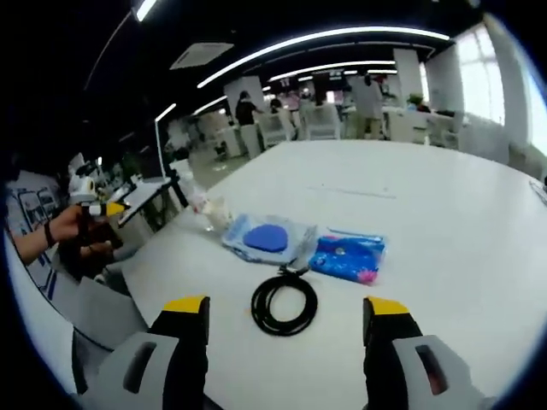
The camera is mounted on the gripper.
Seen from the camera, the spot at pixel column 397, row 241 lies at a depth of 12 in.
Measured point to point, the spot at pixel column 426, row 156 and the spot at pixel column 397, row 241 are 23 in apart.
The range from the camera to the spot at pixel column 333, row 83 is 99 in.
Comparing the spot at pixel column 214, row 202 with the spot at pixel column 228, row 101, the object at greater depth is the spot at pixel column 228, row 101.
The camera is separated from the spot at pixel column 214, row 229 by 18 in.
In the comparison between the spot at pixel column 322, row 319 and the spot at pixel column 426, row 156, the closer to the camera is the spot at pixel column 322, row 319.
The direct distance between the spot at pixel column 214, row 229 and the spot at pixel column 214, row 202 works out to 3 in.
